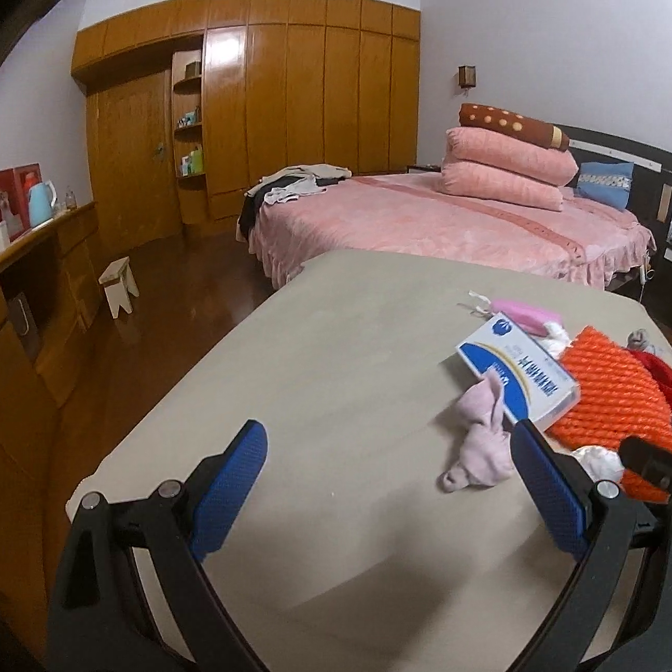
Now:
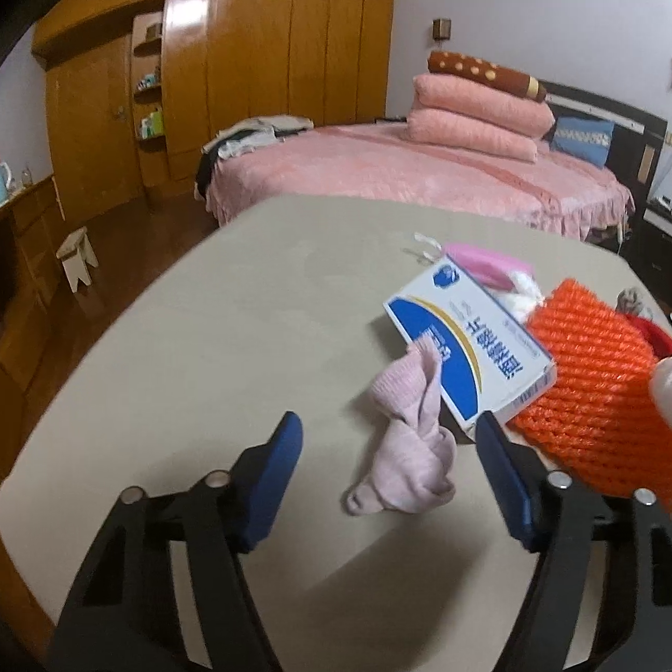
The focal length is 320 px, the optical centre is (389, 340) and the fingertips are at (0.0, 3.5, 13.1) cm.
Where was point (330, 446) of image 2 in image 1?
[423, 446]
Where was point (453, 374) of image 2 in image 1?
[510, 393]
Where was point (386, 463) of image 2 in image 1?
[472, 450]
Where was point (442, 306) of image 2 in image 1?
[500, 349]
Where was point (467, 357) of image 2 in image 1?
[519, 383]
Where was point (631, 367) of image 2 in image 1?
[633, 387]
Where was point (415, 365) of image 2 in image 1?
[486, 388]
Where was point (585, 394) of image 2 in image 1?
[601, 408]
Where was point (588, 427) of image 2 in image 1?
[604, 430]
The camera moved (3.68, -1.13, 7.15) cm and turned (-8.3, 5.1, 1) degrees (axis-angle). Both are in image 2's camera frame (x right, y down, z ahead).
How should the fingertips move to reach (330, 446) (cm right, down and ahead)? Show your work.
In image 1: (423, 446)
Lens distortion: too large to triangulate
Depth by eye: about 16.0 cm
Right of the camera: about -3.1 cm
Down from the camera: about 5.6 cm
Offset = (right, down, depth) - fingertips = (-3.1, 5.6, 16.0) - (0.0, 3.5, 13.1) = (-3.1, 2.1, 2.9) cm
Between the fingers? no
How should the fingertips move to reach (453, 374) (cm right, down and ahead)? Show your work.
In image 1: (510, 393)
Lens distortion: too large to triangulate
Depth by eye: about 15.9 cm
Right of the camera = (x - centre x) * depth / focal length = (453 - 389) * 15.9 / 320 = 3.2 cm
Down from the camera = (y - centre y) * depth / focal length = (374 - 340) * 15.9 / 320 = 1.7 cm
Offset = (right, down, depth) - fingertips = (3.2, 1.7, 15.9) - (0.0, 3.5, 13.1) = (3.2, -1.8, 2.8) cm
Between the fingers? no
